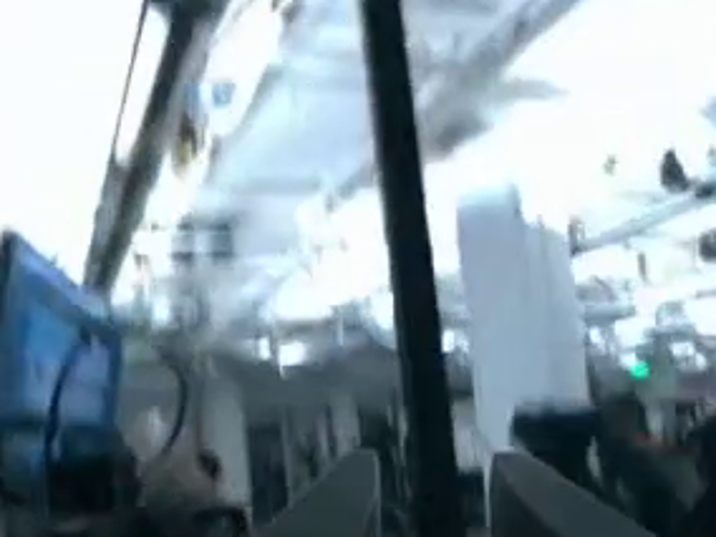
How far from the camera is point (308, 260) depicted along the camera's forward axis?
4.45 metres

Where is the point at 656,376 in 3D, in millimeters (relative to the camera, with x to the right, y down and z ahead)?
(1633, 595, 4418)

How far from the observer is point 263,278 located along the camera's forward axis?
4.41 meters

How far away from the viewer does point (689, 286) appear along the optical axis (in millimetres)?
4500

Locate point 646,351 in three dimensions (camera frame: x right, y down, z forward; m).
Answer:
(1.585, 0.460, 4.452)

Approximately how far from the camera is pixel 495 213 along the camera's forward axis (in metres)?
3.60

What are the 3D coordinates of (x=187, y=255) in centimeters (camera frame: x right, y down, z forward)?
(-91.3, -6.1, 441.1)

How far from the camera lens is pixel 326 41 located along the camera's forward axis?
3570mm

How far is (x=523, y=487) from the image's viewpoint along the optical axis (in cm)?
9.0

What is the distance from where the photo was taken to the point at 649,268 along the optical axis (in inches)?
178.84

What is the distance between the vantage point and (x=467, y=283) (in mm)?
3559

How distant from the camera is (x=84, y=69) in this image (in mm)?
3505
